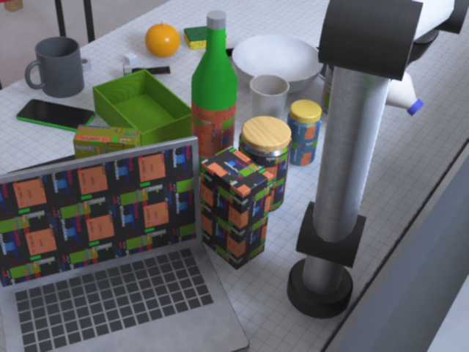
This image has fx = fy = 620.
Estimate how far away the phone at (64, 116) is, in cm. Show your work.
Real size ≈ 14.5 cm
Endpoints: (22, 108), (90, 122)
Size in pixels = √((90 - 22)² + (122 - 108)²) = 69 px
Distance from the camera = focal length · real size / size in pixels = 620 · 14.5 / 69 = 130.3 cm
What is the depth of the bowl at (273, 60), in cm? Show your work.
Real size ≈ 19.5 cm
Endpoints: (232, 52), (320, 71)
Size in pixels = √((320 - 232)² + (71 - 52)²) = 90 px
Distance from the camera = focal length · real size / size in pixels = 620 · 19.5 / 90 = 134.3 cm
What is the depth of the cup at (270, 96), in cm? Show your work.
Real size ≈ 6.6 cm
Endpoints: (250, 95), (286, 97)
Size in pixels = √((286 - 250)² + (97 - 95)²) = 36 px
Distance from the camera = focal length · real size / size in pixels = 620 · 6.6 / 36 = 113.7 cm
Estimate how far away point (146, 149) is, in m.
0.85
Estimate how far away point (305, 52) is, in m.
1.38
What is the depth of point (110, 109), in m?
1.17
